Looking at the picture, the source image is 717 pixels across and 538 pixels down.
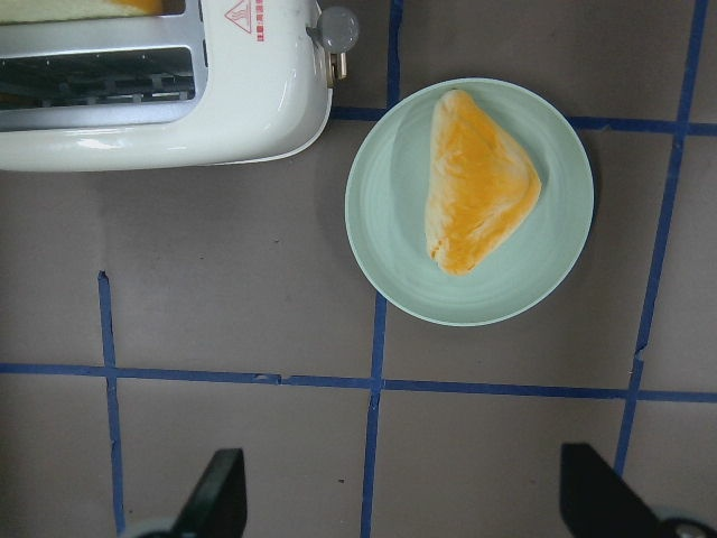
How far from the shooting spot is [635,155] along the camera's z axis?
432 mm

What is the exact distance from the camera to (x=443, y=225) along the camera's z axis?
40.7 centimetres

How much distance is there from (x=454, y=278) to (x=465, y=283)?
0.011 meters

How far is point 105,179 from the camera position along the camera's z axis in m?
0.442

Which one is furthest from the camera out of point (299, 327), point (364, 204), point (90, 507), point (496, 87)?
point (90, 507)

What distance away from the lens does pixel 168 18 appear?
26.8 cm

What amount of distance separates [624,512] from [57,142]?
30.0 centimetres

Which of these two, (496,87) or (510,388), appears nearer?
(496,87)

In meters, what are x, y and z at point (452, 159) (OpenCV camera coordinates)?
(0.068, -0.082, 0.391)

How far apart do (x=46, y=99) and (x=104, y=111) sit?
6.8 cm

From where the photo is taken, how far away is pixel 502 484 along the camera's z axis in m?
0.503

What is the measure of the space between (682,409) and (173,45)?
0.515 m

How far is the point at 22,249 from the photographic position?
0.457 meters

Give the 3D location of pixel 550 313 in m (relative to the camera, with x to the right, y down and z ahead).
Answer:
(0.169, 0.039, 0.464)

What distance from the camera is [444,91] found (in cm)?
40.5

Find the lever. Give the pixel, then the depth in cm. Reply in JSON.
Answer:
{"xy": [336, 29], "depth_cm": 28.5}

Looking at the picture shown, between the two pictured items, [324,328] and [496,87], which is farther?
[324,328]

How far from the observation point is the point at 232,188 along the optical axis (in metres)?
0.443
